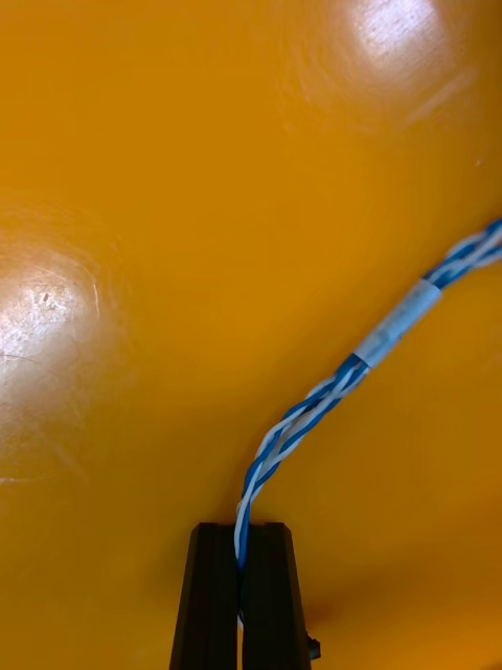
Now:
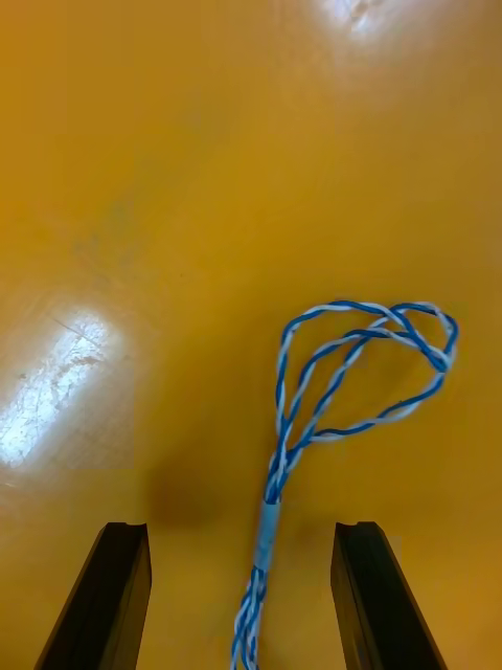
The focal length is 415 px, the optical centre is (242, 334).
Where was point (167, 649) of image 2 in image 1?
out of view
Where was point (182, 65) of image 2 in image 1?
out of view
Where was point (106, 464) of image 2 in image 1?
out of view
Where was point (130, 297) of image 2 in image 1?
out of view
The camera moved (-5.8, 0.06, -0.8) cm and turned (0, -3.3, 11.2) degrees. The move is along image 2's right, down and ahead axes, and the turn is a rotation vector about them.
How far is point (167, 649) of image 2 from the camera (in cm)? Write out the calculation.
In image 1: out of view, so can't triangulate
Estimated depth ≈ 12.6 cm
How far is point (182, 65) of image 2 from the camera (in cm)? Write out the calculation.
In image 1: out of view, so can't triangulate
Estimated depth ≈ 8.4 cm
